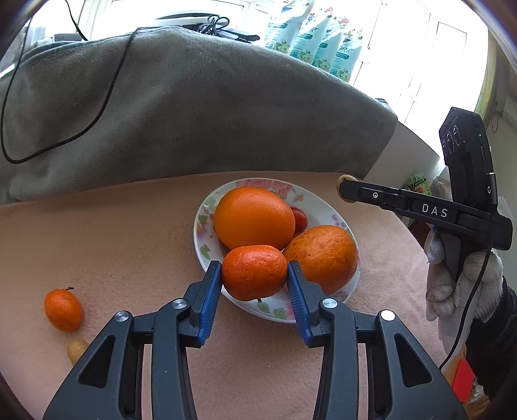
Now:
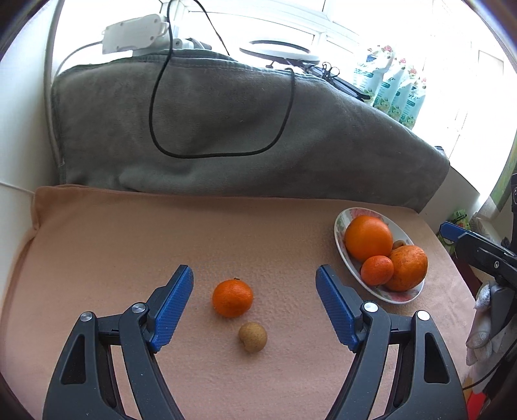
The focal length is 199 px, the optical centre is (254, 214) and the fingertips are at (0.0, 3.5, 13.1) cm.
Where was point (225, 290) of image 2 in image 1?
[47, 302]
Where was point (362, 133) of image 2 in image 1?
[233, 77]
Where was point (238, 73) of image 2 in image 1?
[66, 55]
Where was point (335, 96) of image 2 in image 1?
[187, 39]
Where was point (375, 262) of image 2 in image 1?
[238, 261]
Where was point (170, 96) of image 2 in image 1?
[19, 103]
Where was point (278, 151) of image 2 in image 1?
[115, 125]
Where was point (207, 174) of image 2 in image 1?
[58, 171]
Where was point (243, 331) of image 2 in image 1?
[67, 350]
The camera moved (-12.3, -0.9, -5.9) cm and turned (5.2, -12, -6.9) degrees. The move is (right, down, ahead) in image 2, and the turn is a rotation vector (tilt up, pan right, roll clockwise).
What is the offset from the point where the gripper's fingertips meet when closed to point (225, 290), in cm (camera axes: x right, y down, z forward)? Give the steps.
Match in image 1: (47, 302)
Lens distortion: too large to triangulate
Estimated depth ≈ 15.9 cm
Right of the camera ≈ -2.5 cm
Down from the camera ≈ 6.5 cm
Offset = (right, down, depth) - fingertips = (-2.5, 6.5, 15.9) - (0.0, 3.5, 13.1) = (-2.5, 3.0, 2.8) cm
Between the fingers? no
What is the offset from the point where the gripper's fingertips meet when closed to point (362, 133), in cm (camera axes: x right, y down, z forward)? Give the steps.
Match in image 1: (233, 77)
Lens distortion: too large to triangulate
Estimated depth ≈ 24.0 cm
Right of the camera ≈ 15.5 cm
Down from the camera ≈ -11.7 cm
Offset = (right, down, depth) - fingertips = (15.5, -11.7, 24.0) - (0.0, 3.5, 13.1) = (15.5, -15.2, 10.9) cm
Between the fingers? no
